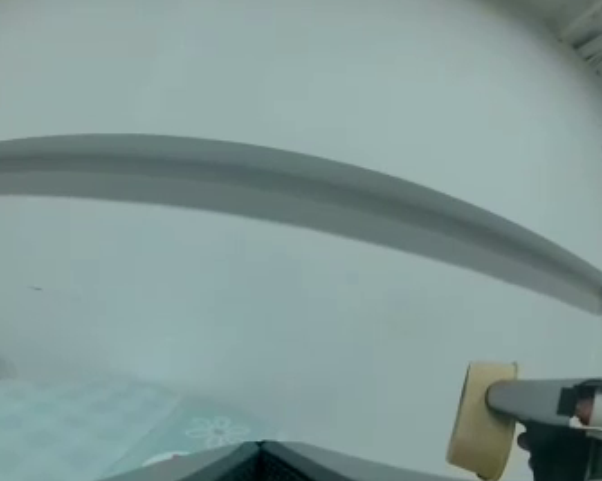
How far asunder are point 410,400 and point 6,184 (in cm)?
180.7

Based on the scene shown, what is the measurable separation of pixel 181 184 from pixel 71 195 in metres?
0.42

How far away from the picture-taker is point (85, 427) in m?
0.36

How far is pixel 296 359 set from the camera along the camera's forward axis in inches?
32.11

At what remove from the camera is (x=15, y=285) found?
0.68m

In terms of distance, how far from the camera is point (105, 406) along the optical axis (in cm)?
47.7

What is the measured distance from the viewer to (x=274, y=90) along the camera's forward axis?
2.693 ft

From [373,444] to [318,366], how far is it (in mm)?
377

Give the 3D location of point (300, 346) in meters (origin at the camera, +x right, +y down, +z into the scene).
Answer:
(0.004, 0.336, 0.827)

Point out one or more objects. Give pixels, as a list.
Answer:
- container [482,418]

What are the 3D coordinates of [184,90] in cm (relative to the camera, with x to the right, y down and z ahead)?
(-32.8, -47.3, 77.3)

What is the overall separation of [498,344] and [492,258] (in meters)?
0.35

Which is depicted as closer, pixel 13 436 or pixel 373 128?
pixel 13 436

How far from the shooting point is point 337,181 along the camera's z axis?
36.56 inches

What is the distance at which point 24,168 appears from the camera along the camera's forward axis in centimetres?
78.4

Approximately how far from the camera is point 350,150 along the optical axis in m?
0.82
